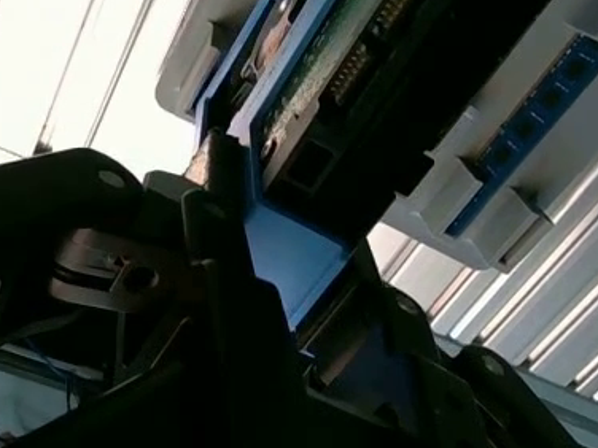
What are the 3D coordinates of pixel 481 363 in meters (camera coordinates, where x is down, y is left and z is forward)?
(0.026, -0.034, 0.123)

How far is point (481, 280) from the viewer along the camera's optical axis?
0.371 meters

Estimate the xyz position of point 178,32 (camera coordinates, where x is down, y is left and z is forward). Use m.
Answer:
(-0.087, 0.055, 0.284)

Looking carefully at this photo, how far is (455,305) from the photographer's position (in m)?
0.378

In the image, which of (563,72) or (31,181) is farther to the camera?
(563,72)

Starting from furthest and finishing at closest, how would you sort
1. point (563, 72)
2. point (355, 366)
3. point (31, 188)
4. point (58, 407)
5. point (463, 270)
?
point (58, 407)
point (463, 270)
point (563, 72)
point (355, 366)
point (31, 188)

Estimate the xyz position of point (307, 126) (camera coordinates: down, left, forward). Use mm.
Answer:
(-18, -1, 120)

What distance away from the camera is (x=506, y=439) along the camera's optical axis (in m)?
0.109

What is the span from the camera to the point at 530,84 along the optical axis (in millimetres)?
304

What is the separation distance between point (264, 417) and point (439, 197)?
262 mm

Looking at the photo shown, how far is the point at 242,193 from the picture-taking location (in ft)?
0.427

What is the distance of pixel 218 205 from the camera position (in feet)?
0.377

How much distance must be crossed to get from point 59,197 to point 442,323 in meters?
0.318

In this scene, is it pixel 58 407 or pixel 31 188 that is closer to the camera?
pixel 31 188

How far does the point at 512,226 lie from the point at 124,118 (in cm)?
19.9

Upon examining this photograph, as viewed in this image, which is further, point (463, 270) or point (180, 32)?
point (463, 270)

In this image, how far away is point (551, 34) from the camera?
293 mm

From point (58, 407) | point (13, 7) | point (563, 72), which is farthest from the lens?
point (58, 407)

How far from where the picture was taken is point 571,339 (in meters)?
0.401

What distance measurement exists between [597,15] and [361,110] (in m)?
0.211

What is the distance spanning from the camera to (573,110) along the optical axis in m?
0.316

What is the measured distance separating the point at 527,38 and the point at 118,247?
246mm

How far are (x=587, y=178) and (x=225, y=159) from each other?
26.3cm
